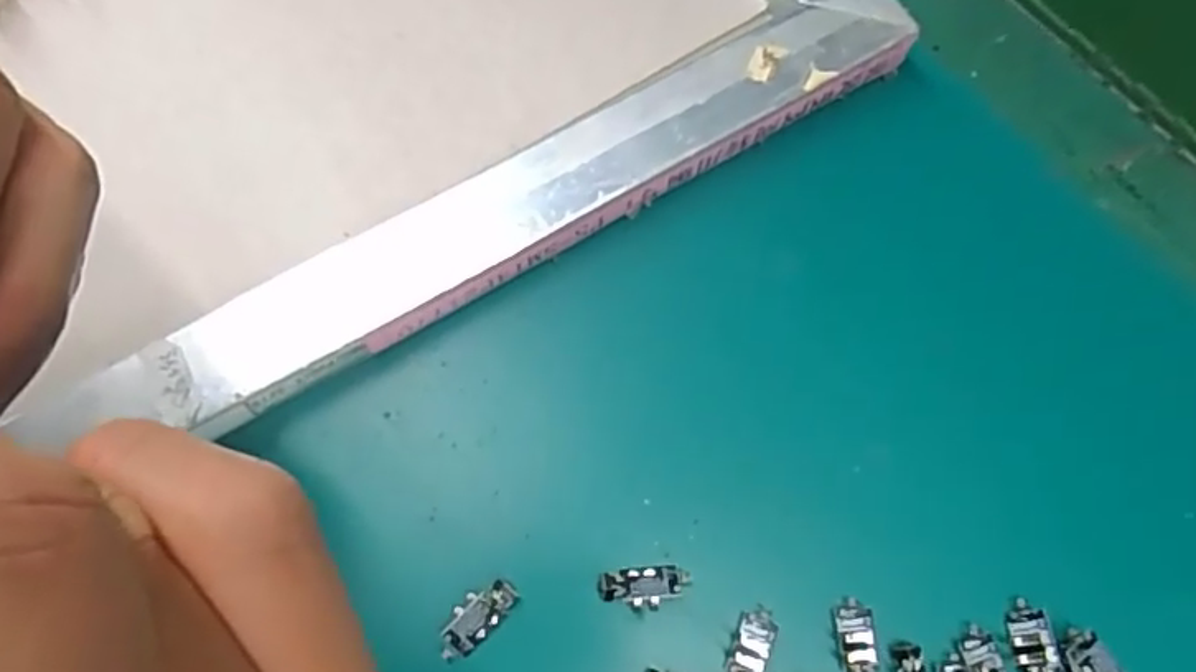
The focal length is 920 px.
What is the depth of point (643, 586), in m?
0.271
